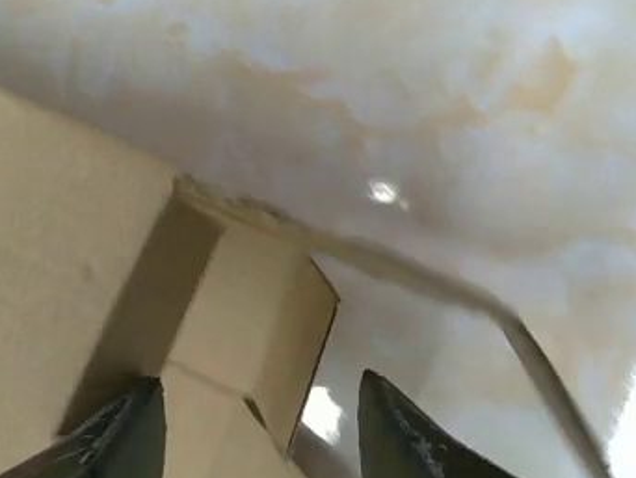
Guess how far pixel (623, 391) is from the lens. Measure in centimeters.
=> Roughly 19.9 centimeters from the viewpoint.
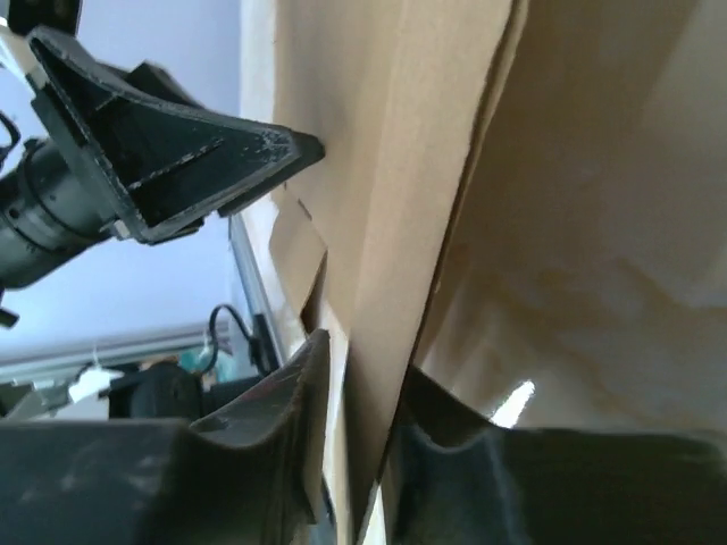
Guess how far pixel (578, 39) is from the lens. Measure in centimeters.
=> Roughly 9.6 centimeters from the viewpoint.
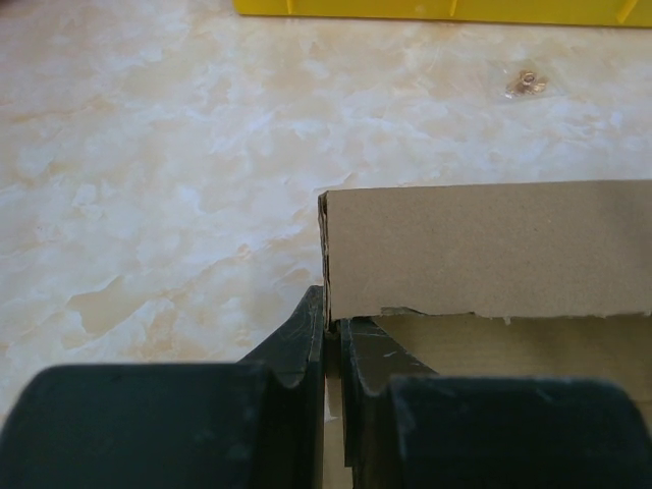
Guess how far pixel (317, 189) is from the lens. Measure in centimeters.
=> Roughly 24.4 centimeters from the viewpoint.
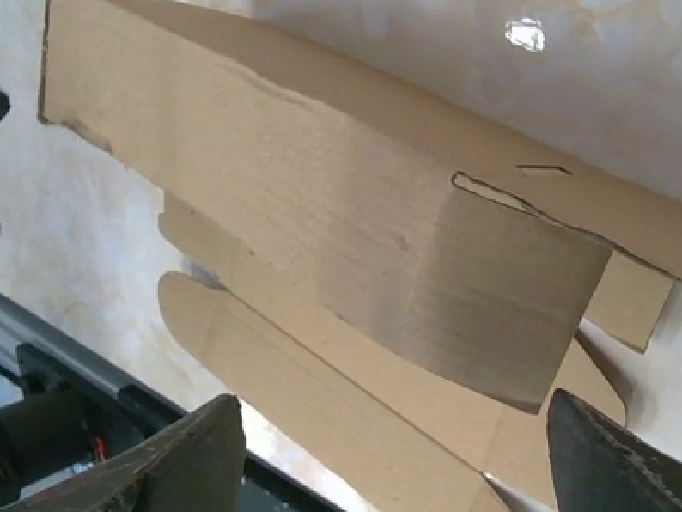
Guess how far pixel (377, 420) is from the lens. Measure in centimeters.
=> Roughly 31.6 centimeters from the viewpoint.
